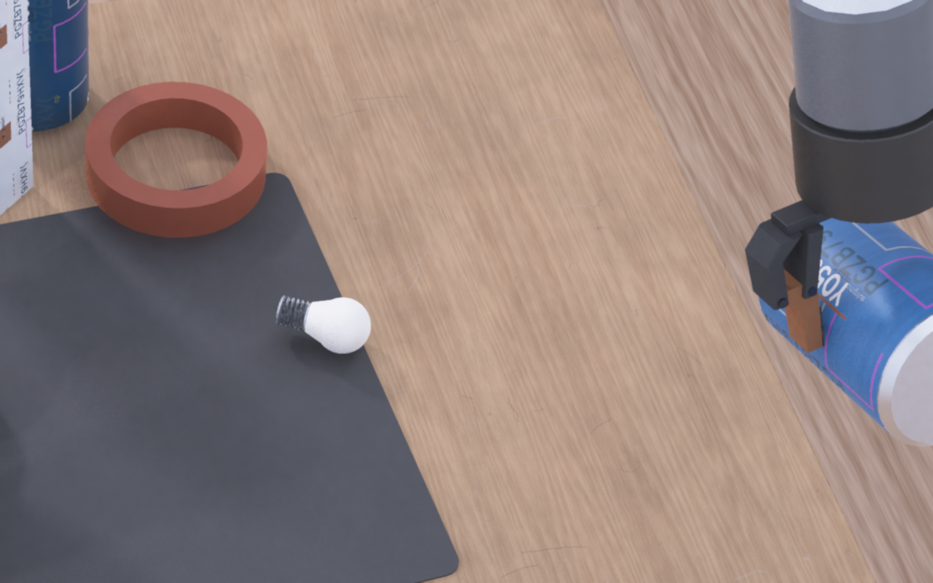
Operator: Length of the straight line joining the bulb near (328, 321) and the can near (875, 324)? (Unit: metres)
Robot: 0.38 metres
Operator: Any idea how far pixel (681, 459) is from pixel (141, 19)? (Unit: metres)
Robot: 0.45 metres
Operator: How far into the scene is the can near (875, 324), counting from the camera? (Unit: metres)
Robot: 1.20 metres
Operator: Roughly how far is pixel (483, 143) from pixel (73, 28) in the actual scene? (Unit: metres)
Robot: 0.25 metres
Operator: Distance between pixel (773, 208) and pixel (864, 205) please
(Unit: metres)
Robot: 1.59 metres
